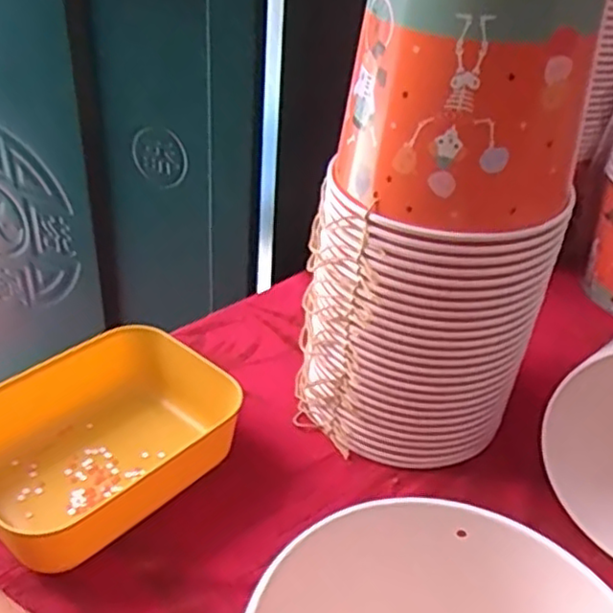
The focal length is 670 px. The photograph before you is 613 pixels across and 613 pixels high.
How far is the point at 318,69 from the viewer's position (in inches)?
28.10

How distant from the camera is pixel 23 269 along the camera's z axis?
36.38 inches

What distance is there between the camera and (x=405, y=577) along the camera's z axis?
1.054 feet

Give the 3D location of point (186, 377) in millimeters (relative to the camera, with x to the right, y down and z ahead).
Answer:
(-101, 60, 559)

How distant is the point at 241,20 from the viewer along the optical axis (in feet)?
2.054

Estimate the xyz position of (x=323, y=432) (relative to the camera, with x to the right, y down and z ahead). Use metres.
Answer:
(0.013, 0.104, 0.548)

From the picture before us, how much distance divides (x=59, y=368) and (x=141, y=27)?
1.205ft

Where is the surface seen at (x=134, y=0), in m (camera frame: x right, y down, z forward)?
(-0.166, -0.293, 0.658)

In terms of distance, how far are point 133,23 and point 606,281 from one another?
552 mm

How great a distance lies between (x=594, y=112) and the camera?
68.9 centimetres

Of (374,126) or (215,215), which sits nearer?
(374,126)

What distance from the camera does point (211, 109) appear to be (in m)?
0.679

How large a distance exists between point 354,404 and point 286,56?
0.367 m

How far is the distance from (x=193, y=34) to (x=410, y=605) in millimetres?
536

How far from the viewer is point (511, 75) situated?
37.3cm

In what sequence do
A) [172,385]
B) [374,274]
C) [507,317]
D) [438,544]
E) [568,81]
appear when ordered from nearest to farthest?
[438,544] → [568,81] → [374,274] → [507,317] → [172,385]

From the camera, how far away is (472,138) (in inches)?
15.21

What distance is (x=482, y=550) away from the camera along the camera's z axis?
1.062ft

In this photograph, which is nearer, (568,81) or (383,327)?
(568,81)

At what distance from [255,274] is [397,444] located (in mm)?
328

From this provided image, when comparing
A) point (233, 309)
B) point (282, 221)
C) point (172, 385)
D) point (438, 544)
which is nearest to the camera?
point (438, 544)

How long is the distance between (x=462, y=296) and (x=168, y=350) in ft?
0.784

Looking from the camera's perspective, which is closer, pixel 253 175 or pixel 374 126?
pixel 374 126
